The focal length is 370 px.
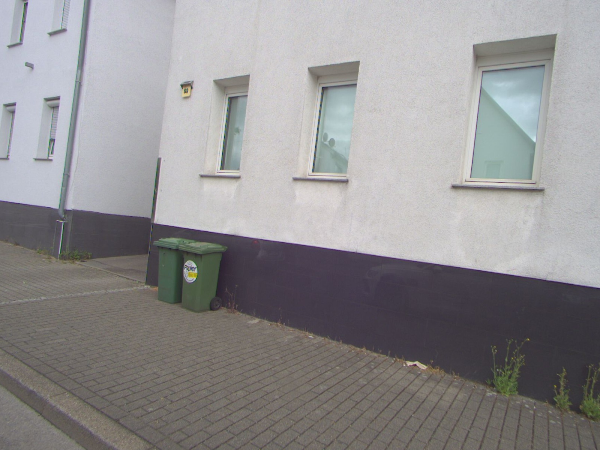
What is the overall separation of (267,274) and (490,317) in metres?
2.88

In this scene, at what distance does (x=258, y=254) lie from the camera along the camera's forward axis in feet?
17.4

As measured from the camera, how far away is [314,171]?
523 cm

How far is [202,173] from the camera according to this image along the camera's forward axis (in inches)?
241

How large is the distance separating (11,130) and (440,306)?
39.8ft

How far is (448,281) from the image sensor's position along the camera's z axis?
3860 millimetres

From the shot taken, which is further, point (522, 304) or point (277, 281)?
point (277, 281)

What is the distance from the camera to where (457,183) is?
3915 millimetres

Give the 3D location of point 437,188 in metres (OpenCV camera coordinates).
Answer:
(1.53, -0.40, 4.05)

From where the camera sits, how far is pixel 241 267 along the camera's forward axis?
5.48 meters

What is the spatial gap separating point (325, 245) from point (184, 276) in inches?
82.6

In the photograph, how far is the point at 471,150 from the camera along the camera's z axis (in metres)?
4.13

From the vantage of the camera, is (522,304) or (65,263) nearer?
(522,304)

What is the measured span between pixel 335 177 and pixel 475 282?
7.31 feet

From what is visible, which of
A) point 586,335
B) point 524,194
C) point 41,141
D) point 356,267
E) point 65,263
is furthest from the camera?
point 41,141

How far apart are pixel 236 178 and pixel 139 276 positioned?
3.26m

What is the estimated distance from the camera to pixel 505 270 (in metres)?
3.59

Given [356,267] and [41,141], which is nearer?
[356,267]

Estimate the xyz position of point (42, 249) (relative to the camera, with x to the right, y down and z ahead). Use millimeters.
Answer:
(-5911, 547, 8907)

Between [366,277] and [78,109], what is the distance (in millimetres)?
7582

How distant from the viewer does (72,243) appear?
27.6ft

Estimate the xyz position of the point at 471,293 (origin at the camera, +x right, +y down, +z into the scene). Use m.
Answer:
(1.79, 0.68, 3.74)

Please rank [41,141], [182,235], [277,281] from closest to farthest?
1. [277,281]
2. [182,235]
3. [41,141]
